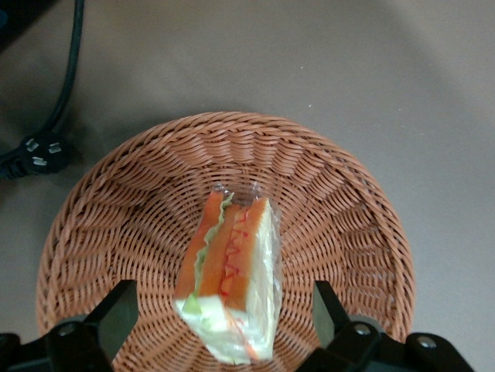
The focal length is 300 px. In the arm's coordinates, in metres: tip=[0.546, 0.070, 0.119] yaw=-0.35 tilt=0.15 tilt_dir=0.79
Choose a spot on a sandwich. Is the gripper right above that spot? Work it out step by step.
Sandwich: pixel (230, 281)
Going straight down, the gripper lands at: (227, 286)
Gap right in the picture ≈ 0.002 m
Gap up in the picture ≈ 0.004 m
Picture right, in the arm's axes = (cos(yaw), sin(yaw)) = (cos(-0.35), sin(-0.35)) = (0.939, -0.343)
Picture up, in the arm's axes = (-sin(yaw), cos(yaw)) = (0.343, 0.939)
Move = gap right * picture right + gap up * picture up = 0.002 * (0.939, -0.343) + 0.004 * (0.343, 0.939) = (0.003, 0.003) m
Goal = tip + move = (0.546, 0.070) + (0.003, 0.003) = (0.549, 0.073) m
Length of the move = sqrt(0.003^2 + 0.003^2) = 0.004 m
Lined up (within 0.02 m)? 0.004 < 0.02, so yes
